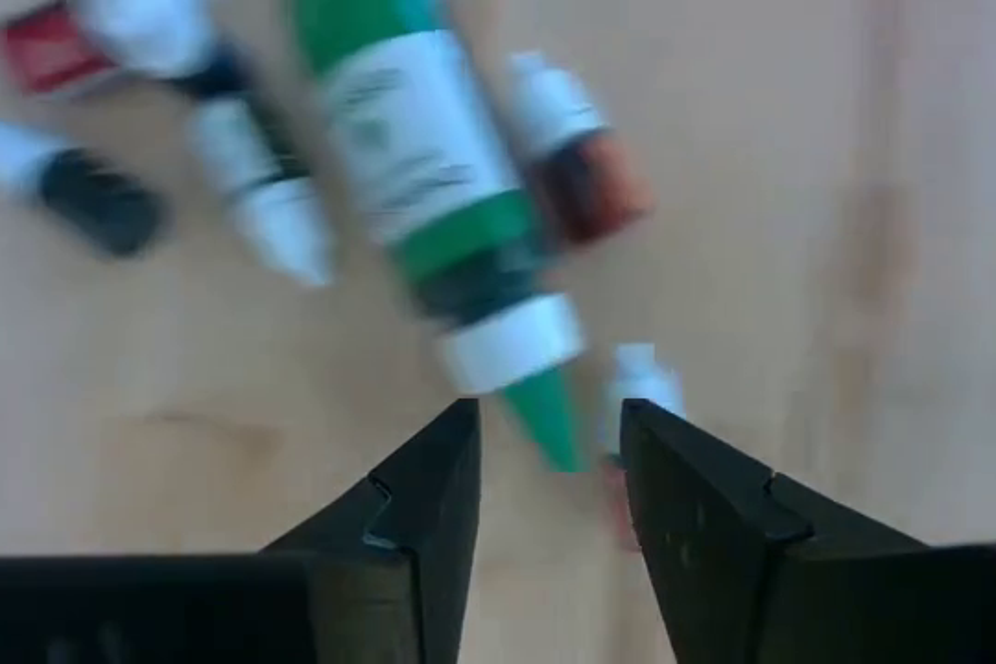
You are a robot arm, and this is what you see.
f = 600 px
Prompt: Distance and direction, both horizontal and vertical, from the gripper's aim to the green bottle at pixel (441, 185) (m)?
Response: left by 0.024 and up by 0.041

Prompt: remaining gripper advance to the green bottle at pixel (441, 185) (m)? Just the number.
Response: 0.026

